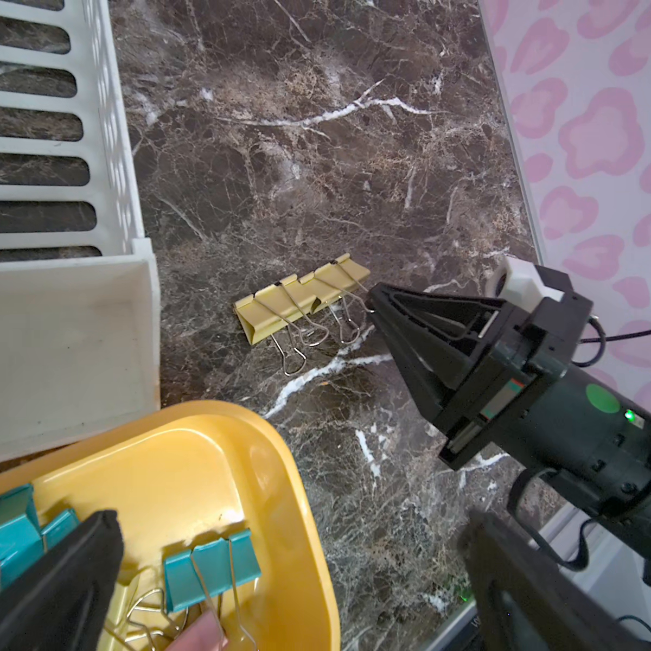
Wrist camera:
**In a left-to-right scan of the image, is the shallow yellow-orange plastic storage box at [193, 471] met after or before the midpoint?**
before

**Were the shallow yellow-orange plastic storage box at [193, 471] exchanged with an item placed at the very middle of the picture, in which direction, left or right, would the shallow yellow-orange plastic storage box at [193, 471] be carried?**
right

